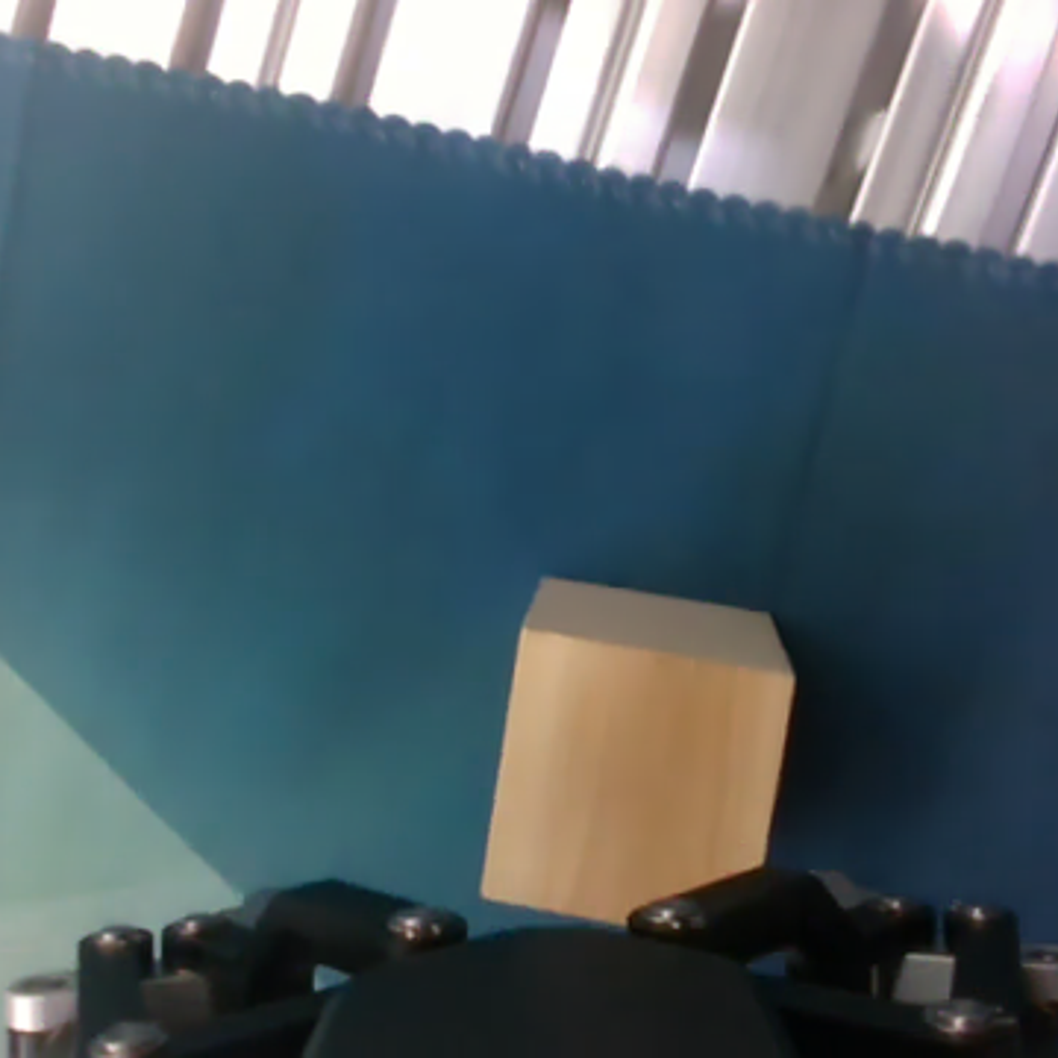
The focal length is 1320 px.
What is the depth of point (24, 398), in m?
0.343
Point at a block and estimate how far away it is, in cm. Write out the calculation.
Position in the image: (656, 680)
Opposite edges: (506, 737), (776, 782)
Apparent size = √((776 - 506)² + (782 - 737)²) = 274 px
Real size ≈ 5.9 cm
Depth = focal length × real size / apparent size = 1320 × 5.9 / 274 = 28.4 cm
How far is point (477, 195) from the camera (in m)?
0.329
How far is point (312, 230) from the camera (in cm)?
33.3
